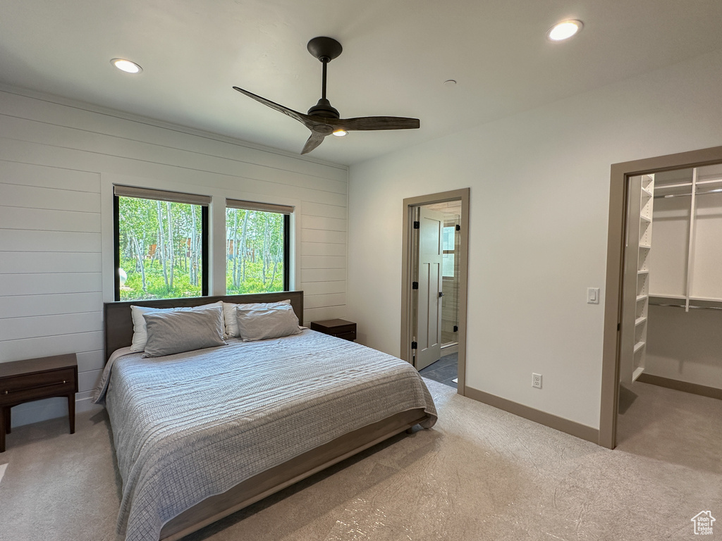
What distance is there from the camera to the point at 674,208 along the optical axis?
12.4 feet

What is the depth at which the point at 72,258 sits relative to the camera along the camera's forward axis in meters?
2.92

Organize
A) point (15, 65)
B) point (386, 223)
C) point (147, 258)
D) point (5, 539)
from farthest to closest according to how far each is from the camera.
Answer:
point (386, 223)
point (147, 258)
point (15, 65)
point (5, 539)

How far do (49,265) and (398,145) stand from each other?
3.53 metres

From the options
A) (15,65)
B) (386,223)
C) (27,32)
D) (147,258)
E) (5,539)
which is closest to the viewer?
(5,539)

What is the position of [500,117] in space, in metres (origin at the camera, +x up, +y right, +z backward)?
(1.42, 1.30, -3.12)

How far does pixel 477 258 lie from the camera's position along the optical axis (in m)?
3.36

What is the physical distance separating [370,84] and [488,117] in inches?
49.1

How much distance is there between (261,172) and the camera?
4.00 metres

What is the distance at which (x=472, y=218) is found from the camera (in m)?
3.38

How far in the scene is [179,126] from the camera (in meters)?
3.40

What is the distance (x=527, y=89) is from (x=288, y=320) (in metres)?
3.01

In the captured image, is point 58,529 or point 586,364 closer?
point 58,529

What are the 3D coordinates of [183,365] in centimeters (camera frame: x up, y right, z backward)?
(-73, -136, -258)

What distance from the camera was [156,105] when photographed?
295 centimetres

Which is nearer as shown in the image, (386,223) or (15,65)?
(15,65)

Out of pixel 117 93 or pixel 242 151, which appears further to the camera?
pixel 242 151

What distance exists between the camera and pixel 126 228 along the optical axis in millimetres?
3266

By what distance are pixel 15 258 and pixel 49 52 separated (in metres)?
1.60

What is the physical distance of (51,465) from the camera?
2248 mm

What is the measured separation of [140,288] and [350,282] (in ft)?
8.26

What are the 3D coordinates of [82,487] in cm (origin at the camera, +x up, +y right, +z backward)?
(-133, -171, -206)

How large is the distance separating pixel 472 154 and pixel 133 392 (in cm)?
342
